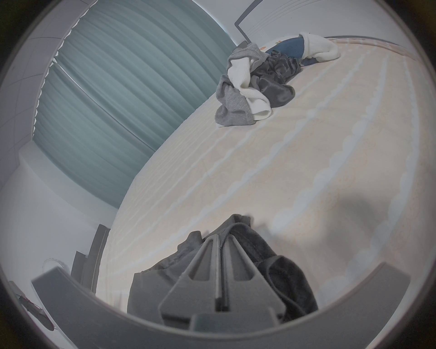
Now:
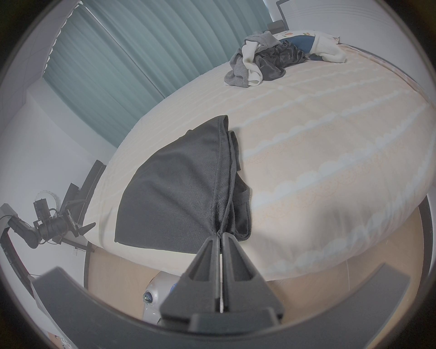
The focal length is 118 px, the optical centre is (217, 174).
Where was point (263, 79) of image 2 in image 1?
[272, 106]
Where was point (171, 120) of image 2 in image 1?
[162, 189]
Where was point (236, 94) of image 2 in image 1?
[243, 138]
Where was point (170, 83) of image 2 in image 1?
[157, 135]
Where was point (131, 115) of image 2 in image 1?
[126, 174]
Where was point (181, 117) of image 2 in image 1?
[173, 186]
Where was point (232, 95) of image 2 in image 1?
[238, 141]
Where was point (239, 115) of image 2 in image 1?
[274, 185]
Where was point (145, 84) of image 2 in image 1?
[132, 141]
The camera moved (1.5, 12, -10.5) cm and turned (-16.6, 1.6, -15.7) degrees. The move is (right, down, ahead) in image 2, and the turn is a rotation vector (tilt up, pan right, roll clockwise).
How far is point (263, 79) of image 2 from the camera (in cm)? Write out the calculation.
Match in image 1: (272, 106)
Lens distortion: too large to triangulate
Depth by eye ≈ 27.8 cm
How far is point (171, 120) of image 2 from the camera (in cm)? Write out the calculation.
Match in image 1: (162, 189)
Lens distortion: too large to triangulate
Depth by eye ≈ 44.3 cm
